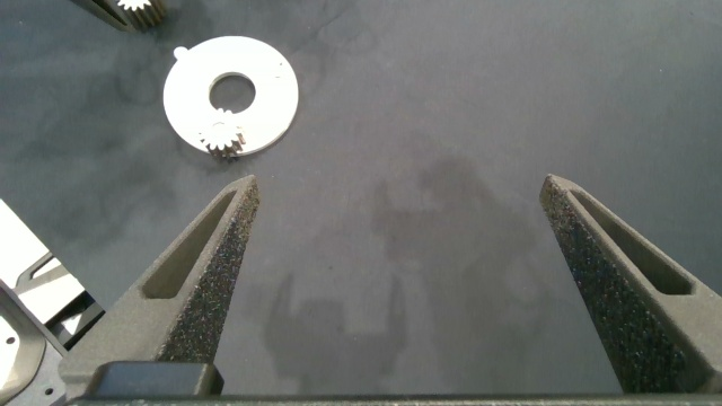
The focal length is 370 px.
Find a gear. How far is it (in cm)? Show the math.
Position in the image: (221, 139)
Edges: (212, 126), (242, 150)
Apparent size = √((242 - 212)² + (150 - 126)²) = 38 px
True size ≈ 3.7 cm
Distance = focal length × true size / apparent size = 370 × 3.7 / 38 = 36.0 cm
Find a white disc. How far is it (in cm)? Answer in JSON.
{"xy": [229, 55], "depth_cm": 39.3}
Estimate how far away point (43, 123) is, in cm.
37.0
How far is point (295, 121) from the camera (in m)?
0.393
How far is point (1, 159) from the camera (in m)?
0.358
